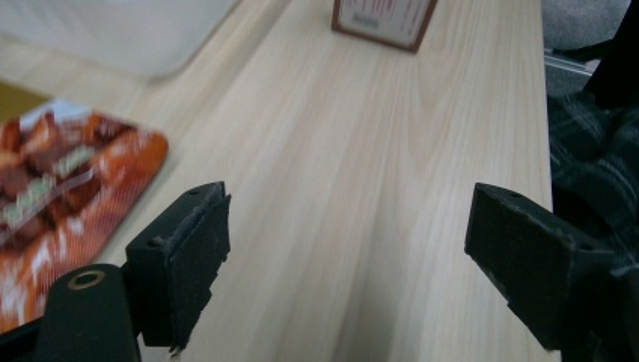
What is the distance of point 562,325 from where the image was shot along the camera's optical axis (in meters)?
0.066

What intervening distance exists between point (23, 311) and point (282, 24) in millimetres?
199

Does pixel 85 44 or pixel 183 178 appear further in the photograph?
pixel 85 44

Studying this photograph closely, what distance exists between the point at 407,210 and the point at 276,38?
138 mm

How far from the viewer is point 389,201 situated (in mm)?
158

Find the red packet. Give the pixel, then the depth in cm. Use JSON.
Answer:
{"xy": [68, 187], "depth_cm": 14.3}

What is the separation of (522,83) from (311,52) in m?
0.134

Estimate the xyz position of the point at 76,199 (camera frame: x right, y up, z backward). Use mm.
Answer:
(-105, -8, -140)

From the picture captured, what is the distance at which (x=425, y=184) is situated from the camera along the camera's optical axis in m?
0.164

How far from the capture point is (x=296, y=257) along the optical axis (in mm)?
142

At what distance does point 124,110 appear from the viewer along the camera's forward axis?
6.86 inches

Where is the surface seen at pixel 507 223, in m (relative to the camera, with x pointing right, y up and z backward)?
(0.046, -0.010, -0.079)

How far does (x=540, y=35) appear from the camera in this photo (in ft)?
0.755

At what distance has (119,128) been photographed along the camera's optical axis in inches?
6.35

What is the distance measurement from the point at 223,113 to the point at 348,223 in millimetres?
90

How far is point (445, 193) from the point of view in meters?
0.162

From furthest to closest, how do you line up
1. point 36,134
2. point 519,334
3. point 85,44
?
point 85,44 > point 36,134 > point 519,334

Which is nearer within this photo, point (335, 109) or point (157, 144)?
point (157, 144)
